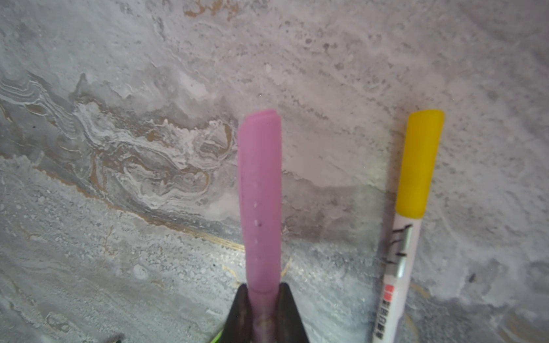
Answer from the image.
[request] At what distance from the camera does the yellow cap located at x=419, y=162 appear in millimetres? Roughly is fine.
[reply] 93
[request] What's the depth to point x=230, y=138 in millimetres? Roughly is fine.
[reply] 115
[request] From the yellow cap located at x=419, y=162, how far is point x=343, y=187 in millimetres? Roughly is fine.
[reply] 33
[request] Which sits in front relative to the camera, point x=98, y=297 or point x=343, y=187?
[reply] point x=343, y=187
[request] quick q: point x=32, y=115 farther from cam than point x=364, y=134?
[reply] yes
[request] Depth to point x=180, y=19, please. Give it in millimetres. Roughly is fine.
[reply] 107
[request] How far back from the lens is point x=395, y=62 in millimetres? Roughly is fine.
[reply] 98
